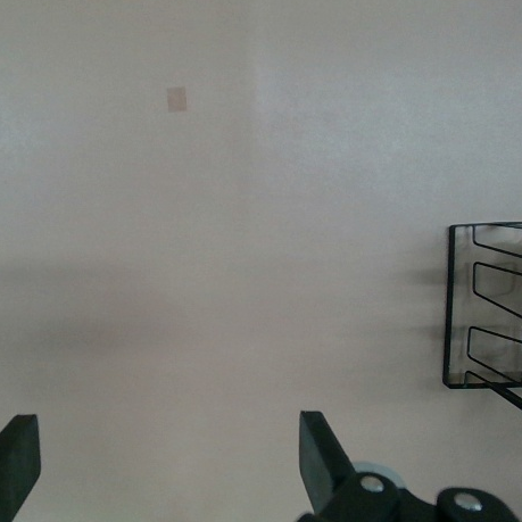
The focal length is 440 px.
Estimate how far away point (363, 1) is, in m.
0.541
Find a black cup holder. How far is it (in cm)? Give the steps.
Position in the image: (497, 319)
Endpoints: (500, 223), (500, 395)
Apparent size = 395 - 223 = 172 px
Real size: about 22.8 cm
Distance from the camera = focal length * real size / apparent size = 440 * 22.8 / 172 = 58.3 cm
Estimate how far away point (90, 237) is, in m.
0.594
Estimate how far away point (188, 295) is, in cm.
60.2
